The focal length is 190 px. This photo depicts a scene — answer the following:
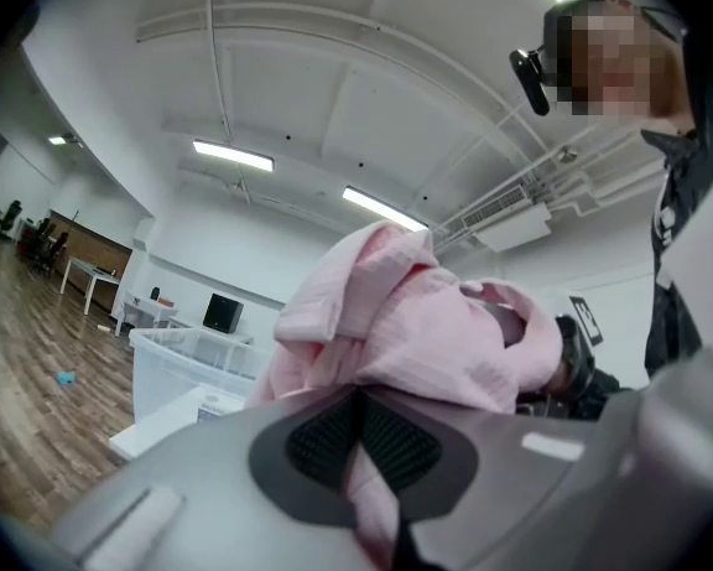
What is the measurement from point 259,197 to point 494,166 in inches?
142.09

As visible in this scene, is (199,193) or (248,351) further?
(199,193)

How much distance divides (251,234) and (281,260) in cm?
75.0

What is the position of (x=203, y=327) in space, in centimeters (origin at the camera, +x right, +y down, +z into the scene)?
(-205.4, 55.6, 205.6)

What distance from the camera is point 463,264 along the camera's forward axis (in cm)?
313.9

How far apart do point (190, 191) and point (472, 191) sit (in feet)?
16.354

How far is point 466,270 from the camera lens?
3052 mm

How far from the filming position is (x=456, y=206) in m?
2.517

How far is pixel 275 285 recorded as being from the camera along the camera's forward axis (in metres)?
3.047

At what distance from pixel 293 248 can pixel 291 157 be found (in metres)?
1.536

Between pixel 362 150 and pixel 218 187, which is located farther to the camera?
pixel 218 187

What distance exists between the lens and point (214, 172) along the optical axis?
258.1 centimetres

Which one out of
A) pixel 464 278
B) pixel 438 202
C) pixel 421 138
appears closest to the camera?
pixel 421 138

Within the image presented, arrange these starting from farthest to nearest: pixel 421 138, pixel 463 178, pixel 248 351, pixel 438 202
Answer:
pixel 438 202 → pixel 463 178 → pixel 421 138 → pixel 248 351

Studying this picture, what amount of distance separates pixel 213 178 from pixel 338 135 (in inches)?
95.31

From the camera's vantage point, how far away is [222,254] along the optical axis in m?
2.845

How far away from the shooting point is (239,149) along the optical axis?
1.718 meters

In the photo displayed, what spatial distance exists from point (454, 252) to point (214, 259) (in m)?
4.378

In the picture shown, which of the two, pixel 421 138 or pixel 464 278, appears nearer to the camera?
pixel 421 138

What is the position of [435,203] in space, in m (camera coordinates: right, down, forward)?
(1.189, -1.244, 2.596)

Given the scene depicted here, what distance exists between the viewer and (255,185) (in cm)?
277.4

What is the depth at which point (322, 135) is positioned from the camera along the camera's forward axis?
78.95 inches

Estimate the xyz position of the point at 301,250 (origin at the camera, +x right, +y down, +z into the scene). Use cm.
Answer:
(-99.6, -63.3, 328.1)
